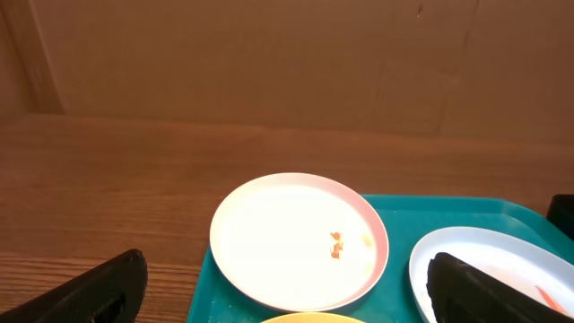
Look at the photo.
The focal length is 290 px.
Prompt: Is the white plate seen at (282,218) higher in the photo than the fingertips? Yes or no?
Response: yes

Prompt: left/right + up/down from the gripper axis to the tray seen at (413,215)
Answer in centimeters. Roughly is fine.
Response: right 17 cm, then down 16 cm

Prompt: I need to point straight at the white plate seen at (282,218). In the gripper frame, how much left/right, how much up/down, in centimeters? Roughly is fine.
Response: left 1 cm, then down 14 cm

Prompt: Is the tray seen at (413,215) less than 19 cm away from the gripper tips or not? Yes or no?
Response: no

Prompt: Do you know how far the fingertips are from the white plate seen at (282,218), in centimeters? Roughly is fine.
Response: approximately 26 cm

